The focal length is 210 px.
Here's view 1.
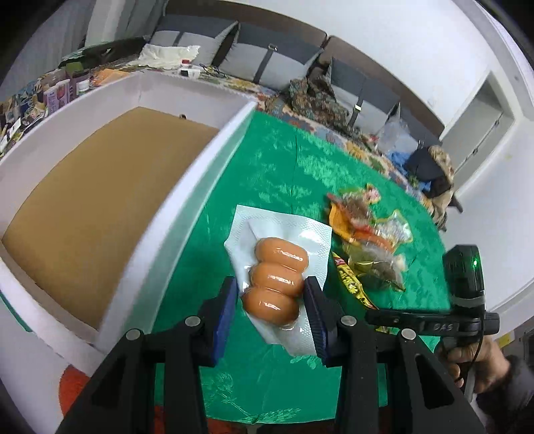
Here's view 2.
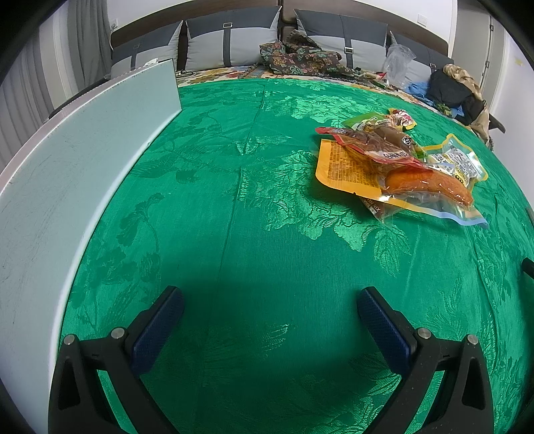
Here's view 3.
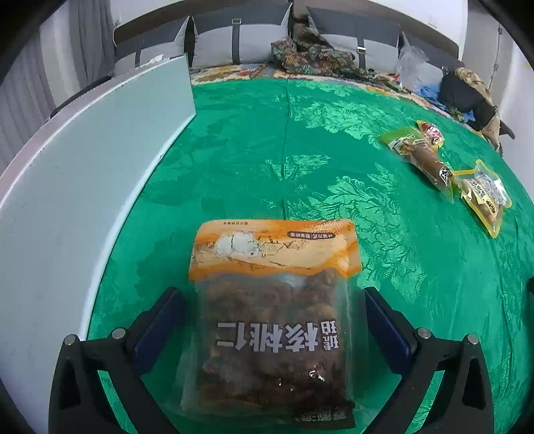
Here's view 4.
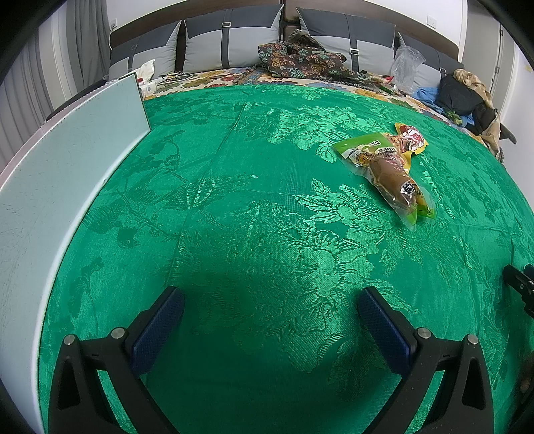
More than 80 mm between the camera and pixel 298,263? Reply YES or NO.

YES

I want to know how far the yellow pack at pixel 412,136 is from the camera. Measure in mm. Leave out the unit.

198

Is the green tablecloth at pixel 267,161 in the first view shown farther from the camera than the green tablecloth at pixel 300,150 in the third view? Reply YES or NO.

YES

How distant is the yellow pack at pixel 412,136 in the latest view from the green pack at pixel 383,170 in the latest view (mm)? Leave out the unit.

121

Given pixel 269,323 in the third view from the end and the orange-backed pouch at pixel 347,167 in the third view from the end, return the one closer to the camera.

pixel 269,323 in the third view from the end

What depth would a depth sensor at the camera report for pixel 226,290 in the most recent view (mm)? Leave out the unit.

113

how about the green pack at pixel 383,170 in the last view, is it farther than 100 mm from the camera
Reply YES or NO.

YES

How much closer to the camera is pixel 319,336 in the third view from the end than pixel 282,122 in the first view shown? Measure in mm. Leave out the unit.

494

